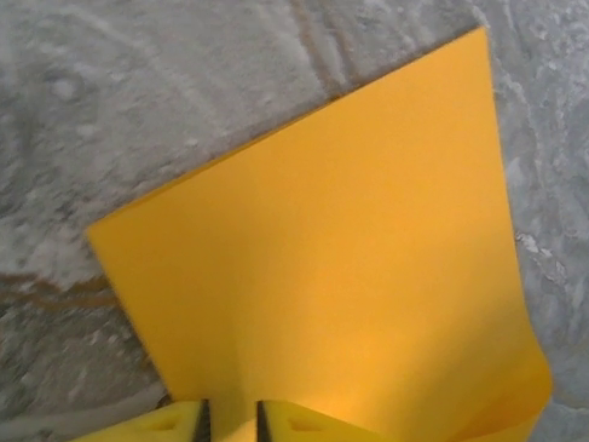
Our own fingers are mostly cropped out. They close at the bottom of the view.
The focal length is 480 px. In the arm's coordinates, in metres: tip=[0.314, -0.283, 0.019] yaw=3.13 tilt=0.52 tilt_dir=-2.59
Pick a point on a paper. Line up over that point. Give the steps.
Paper: at (341, 235)
Going straight down, the gripper lands at: (226, 419)
Error right in the image ≈ 0.026 m
Error up in the image ≈ 0.036 m
Image right, in the arm's axes = (cos(yaw), sin(yaw)) = (cos(3.13), sin(3.13)) = (-1.000, 0.012)
Image up, in the arm's axes = (-sin(yaw), cos(yaw)) = (-0.012, -1.000)
Move = error right × image right + error up × image up = 0.026 × (-1.000, 0.012) + 0.036 × (-0.012, -1.000) = (-0.026, -0.036) m
New position = tip + move = (0.314, -0.283) + (-0.026, -0.036) = (0.288, -0.319) m
Distance to move = √((-0.026)² + (-0.036)²) = 0.044 m
Already lined up (within 0.02 m)? 0.044 ≥ 0.02, so no
